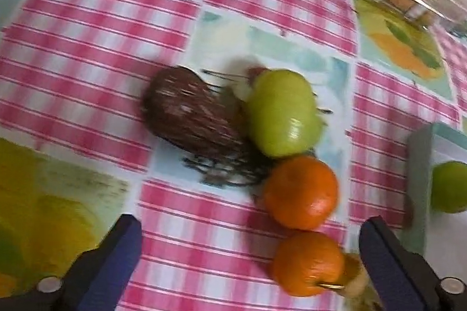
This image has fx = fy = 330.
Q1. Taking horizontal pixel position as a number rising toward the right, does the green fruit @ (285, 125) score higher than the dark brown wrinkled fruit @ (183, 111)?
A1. yes

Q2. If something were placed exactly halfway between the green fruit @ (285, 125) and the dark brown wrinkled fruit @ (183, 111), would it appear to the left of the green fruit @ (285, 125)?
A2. yes

